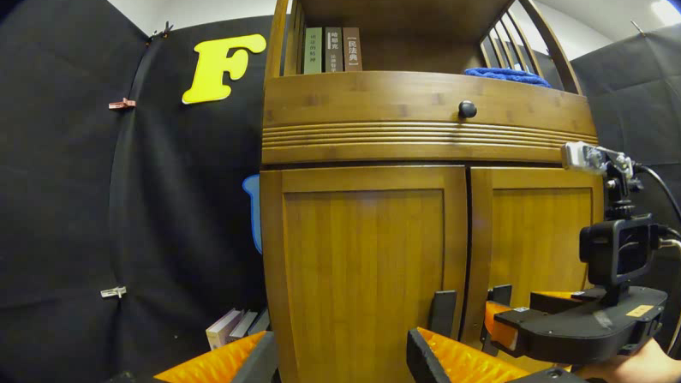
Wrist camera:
[request] What's the distance to the shoe cabinet at pixel <428, 234> from the camera position (cm)? Number only.
[reply] 34.9
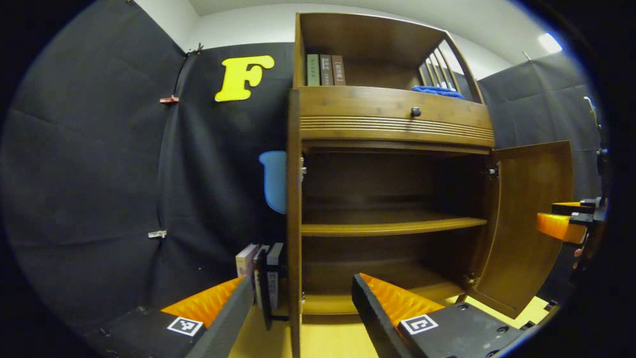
[request] What's the distance to the cabinet at pixel <391, 120> from the camera position (cm)? Number only.
[reply] 43.9
